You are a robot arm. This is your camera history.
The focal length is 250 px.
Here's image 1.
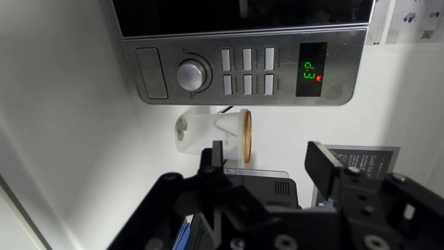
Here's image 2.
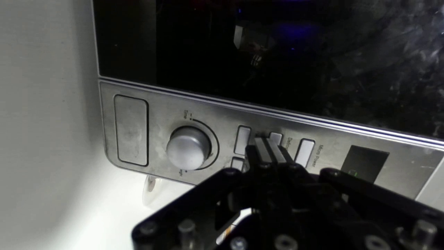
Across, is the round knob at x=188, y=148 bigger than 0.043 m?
no
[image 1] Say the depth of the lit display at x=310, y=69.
Along the camera's viewing axis, the lit display at x=310, y=69 is 0.244 m out.
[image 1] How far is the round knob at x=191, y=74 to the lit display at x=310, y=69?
The round knob at x=191, y=74 and the lit display at x=310, y=69 sit about 0.119 m from each other.
